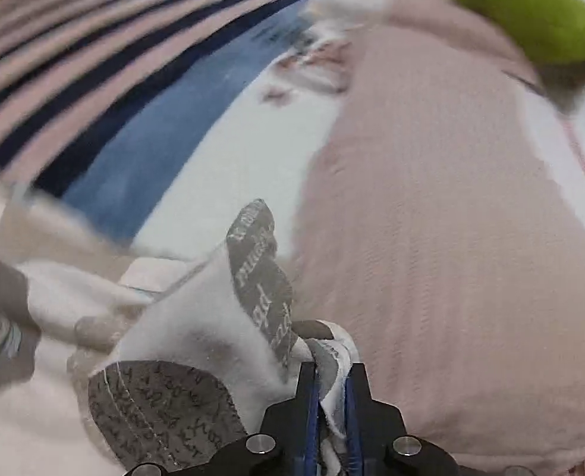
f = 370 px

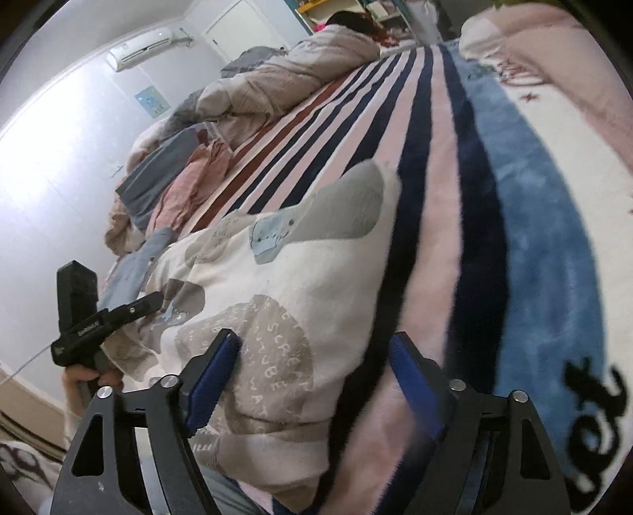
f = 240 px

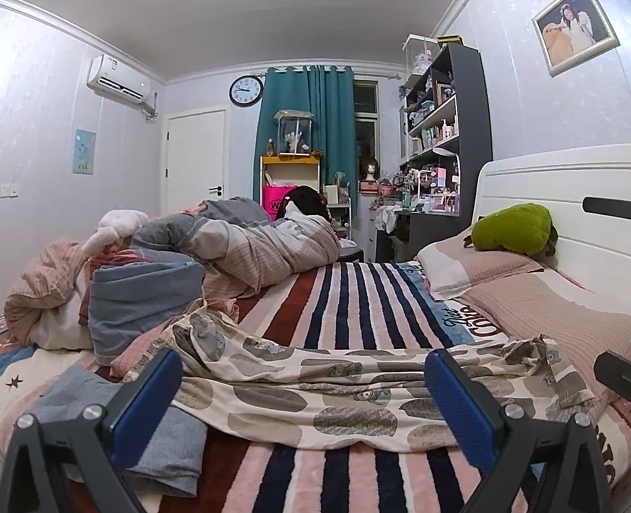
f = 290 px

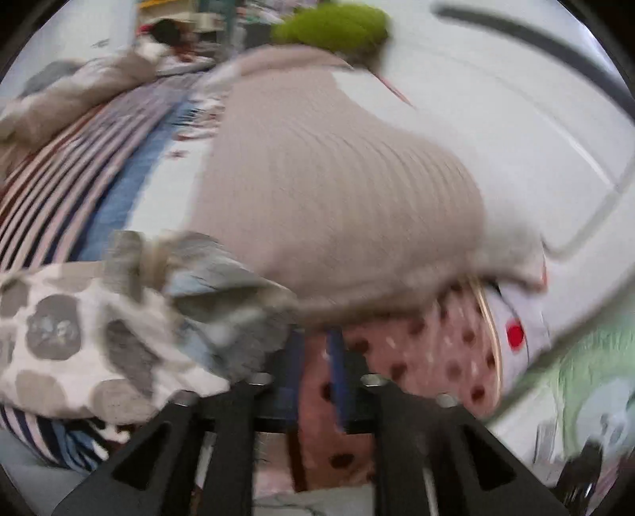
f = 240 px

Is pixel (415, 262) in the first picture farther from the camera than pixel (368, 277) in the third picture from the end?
yes

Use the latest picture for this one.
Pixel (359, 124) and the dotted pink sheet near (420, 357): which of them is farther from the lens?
pixel (359, 124)

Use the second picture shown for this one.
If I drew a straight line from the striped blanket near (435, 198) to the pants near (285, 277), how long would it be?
~13.4 cm

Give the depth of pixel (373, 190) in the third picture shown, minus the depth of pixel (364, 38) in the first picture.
262.1 cm

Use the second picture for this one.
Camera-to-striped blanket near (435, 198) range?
~16.5 cm

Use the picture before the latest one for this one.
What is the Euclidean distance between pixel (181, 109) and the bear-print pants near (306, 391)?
~375.2 cm

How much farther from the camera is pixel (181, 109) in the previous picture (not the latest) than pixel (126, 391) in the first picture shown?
293.5 cm

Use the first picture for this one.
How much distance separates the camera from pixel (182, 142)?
~29.4 cm

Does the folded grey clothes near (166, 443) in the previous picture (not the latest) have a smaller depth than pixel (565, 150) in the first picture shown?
yes

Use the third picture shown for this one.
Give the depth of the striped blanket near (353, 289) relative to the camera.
~110.3 cm

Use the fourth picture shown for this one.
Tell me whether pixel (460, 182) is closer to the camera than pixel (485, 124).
yes

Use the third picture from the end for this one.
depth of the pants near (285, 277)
~11.2 cm

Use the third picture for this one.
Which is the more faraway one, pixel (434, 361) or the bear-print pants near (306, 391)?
the bear-print pants near (306, 391)

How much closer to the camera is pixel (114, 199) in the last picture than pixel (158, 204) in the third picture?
297.4 cm

